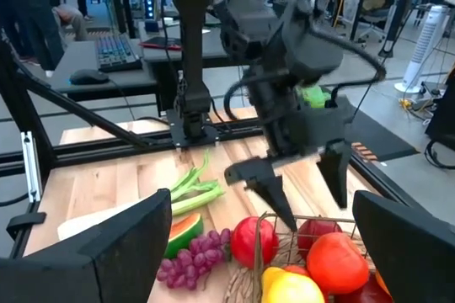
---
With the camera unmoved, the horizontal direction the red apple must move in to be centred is left.
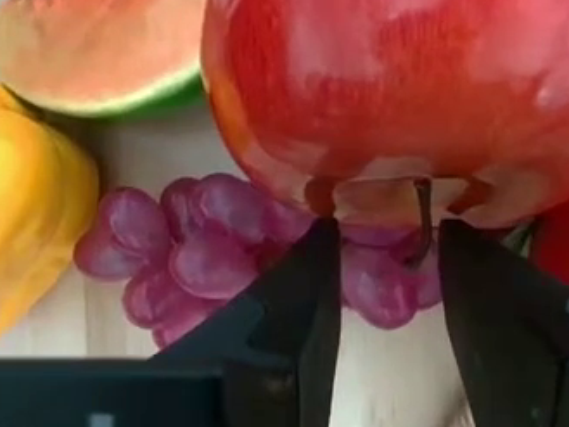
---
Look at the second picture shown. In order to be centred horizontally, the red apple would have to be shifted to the left.
